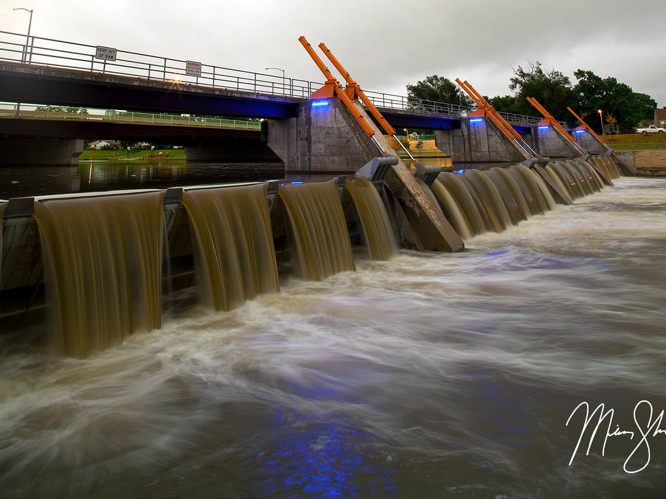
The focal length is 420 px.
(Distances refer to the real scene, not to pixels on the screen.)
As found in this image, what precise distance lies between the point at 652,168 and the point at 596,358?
174ft

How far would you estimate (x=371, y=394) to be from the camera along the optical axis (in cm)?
476

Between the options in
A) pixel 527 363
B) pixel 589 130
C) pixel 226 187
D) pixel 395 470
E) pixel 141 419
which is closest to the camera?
pixel 395 470

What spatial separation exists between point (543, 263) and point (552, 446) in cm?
855

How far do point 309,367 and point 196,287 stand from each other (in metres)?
4.17

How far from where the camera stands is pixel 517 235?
52.1 ft

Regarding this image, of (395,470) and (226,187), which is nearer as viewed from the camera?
(395,470)

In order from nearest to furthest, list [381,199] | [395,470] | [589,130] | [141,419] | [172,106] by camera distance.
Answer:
[395,470], [141,419], [381,199], [172,106], [589,130]

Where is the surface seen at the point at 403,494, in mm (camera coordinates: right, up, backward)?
(535, -1857, -3214)

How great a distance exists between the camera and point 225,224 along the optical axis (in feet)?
28.0

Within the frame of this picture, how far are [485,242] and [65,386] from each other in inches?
512

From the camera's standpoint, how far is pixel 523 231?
1676cm

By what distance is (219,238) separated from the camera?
836 cm

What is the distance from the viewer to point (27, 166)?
45.3 metres

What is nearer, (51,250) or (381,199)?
(51,250)

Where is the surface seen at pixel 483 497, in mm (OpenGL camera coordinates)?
(1123, -1853, -3158)

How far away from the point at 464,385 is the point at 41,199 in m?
6.40

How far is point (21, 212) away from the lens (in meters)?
5.80

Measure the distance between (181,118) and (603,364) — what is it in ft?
132

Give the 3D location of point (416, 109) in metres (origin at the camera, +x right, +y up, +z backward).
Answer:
(8.07, 13.51, -40.95)

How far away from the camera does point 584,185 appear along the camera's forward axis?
30863mm

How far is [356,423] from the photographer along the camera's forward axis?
4.19 m

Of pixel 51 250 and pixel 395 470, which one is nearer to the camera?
pixel 395 470
